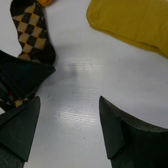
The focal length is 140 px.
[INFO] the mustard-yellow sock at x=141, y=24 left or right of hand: right
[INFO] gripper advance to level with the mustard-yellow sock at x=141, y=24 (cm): 15.3
